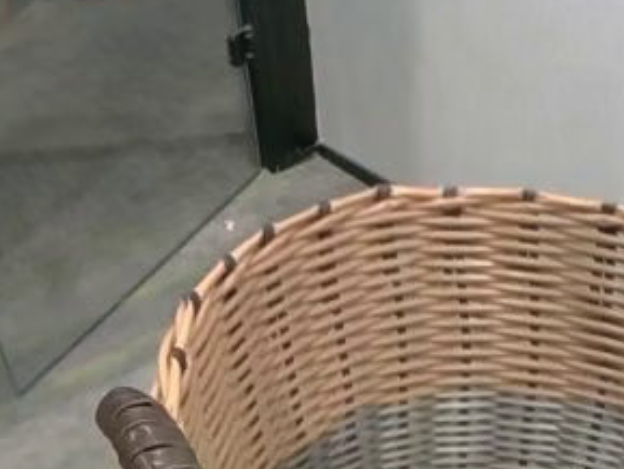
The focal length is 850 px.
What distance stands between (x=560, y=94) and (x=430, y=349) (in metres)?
1.131

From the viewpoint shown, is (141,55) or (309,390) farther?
(141,55)

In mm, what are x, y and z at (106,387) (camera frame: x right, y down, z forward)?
(-391, 292, 1574)

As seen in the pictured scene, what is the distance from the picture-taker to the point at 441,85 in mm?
1726

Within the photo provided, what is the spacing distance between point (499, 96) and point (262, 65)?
2.055ft

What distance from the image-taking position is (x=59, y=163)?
156.2 cm

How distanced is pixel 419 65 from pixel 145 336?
2.551 ft

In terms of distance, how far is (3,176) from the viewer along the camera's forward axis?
1448 millimetres

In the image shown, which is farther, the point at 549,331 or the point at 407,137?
the point at 407,137

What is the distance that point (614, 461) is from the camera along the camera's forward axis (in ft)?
1.443

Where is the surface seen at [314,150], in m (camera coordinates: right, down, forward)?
(0.001, -0.216, 2.223)

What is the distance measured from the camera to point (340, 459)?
452 millimetres

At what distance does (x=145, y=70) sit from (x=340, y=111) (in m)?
0.538

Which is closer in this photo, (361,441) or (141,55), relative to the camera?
(361,441)

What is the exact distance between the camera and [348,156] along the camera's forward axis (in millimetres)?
2119

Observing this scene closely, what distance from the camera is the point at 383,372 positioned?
0.454 metres

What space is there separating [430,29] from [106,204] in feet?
2.380

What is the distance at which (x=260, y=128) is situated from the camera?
2115 mm

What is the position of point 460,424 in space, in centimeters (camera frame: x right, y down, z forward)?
(7.9, 10.2, 46.3)

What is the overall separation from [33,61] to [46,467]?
28.05 inches

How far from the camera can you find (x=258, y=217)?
202.0 centimetres
